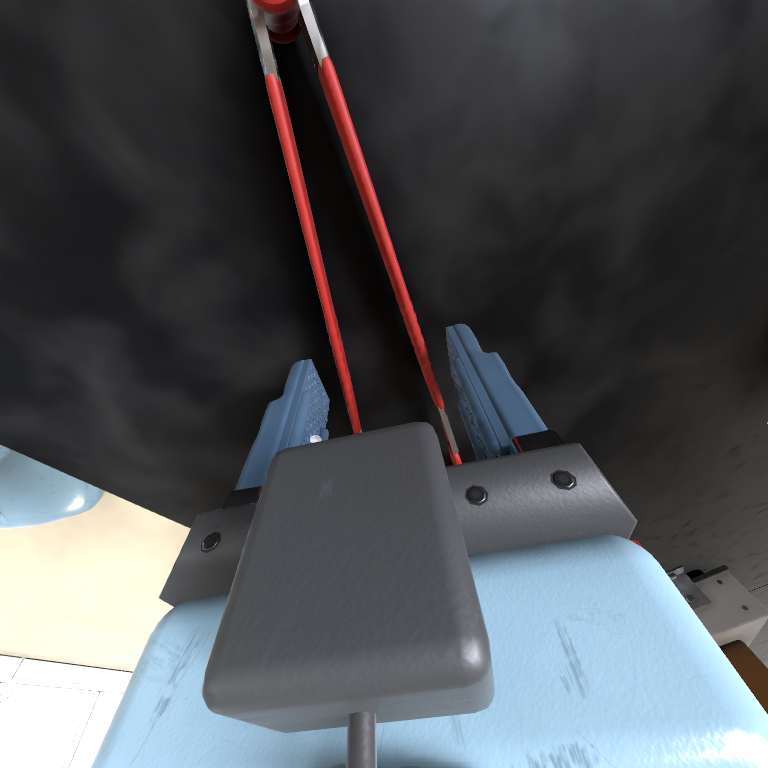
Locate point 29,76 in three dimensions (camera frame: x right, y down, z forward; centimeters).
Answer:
(-10.9, -9.4, 9.6)

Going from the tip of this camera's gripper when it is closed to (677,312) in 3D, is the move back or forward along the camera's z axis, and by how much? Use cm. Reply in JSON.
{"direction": "forward", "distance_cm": 3.6}

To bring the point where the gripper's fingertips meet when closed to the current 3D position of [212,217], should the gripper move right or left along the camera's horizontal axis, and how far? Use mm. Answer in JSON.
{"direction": "left", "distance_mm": 68}

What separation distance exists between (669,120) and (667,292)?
0.090 metres

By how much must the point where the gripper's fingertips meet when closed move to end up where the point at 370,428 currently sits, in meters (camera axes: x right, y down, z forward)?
(-0.008, 0.038, 0.044)

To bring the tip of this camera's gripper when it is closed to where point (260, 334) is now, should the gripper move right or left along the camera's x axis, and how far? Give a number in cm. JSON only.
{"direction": "left", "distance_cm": 6.1}

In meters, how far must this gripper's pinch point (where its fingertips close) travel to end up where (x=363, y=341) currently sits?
0.019

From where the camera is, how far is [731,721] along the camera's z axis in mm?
36

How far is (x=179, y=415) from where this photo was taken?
0.171 m

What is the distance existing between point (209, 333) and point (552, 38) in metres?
0.180

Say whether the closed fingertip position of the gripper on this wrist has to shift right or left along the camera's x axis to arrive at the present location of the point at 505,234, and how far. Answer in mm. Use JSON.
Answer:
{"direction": "right", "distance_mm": 58}

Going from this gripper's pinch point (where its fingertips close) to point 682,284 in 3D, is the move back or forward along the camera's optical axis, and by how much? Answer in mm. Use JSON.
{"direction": "forward", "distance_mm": 25}

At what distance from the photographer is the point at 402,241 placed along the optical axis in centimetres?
14.2

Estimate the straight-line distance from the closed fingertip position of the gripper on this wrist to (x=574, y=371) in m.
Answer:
0.135

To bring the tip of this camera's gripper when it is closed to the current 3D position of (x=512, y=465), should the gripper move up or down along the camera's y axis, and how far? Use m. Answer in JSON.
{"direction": "down", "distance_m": 0.027}

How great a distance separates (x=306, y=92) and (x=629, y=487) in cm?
39.1

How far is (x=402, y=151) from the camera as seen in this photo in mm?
123

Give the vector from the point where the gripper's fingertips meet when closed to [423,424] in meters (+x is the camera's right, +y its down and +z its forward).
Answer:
(0.007, 0.016, -0.103)

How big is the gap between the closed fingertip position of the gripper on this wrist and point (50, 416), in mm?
171

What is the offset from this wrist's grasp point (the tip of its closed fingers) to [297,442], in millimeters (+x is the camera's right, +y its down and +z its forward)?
(-30, 30, -49)
